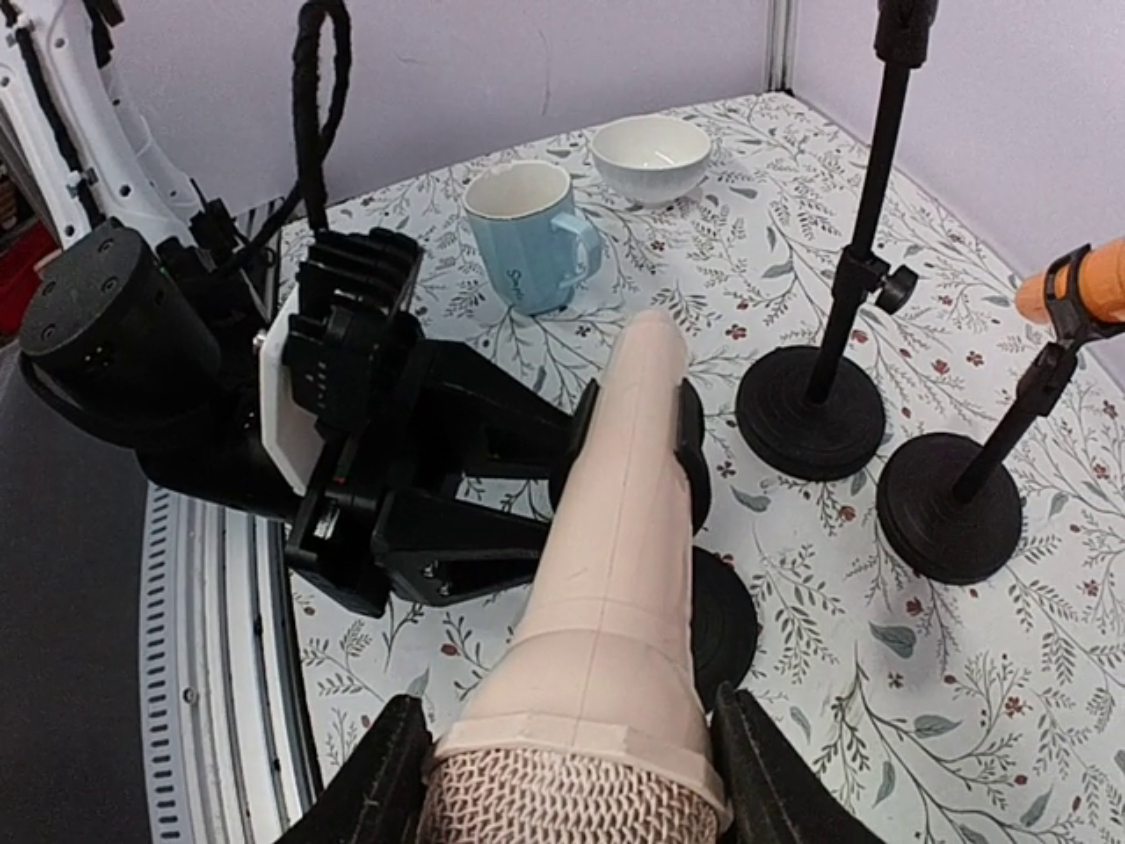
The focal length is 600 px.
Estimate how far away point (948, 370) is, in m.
0.418
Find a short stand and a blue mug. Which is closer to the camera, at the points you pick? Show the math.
Short stand: at (951, 510), depth ~ 33.1 cm
Blue mug: at (537, 245), depth ~ 42.5 cm
Compare the depths: 33.1 < 42.5
Answer: short stand
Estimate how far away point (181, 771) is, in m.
0.296
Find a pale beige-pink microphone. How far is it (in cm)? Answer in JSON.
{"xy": [580, 746], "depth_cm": 6.9}
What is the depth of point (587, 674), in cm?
8.3
